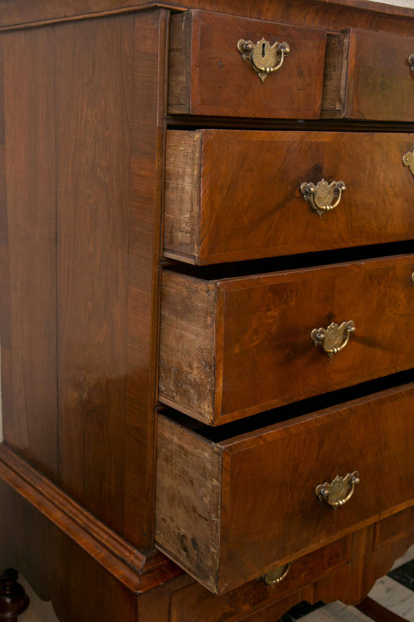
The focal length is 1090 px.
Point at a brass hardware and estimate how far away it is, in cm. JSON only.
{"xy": [263, 55], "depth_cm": 173.5}
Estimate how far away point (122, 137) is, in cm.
181.0
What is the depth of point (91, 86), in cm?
186.2
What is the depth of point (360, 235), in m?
1.925
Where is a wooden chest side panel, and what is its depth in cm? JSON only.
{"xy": [94, 257], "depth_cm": 192.7}
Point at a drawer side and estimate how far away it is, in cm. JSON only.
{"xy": [188, 501], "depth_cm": 181.0}
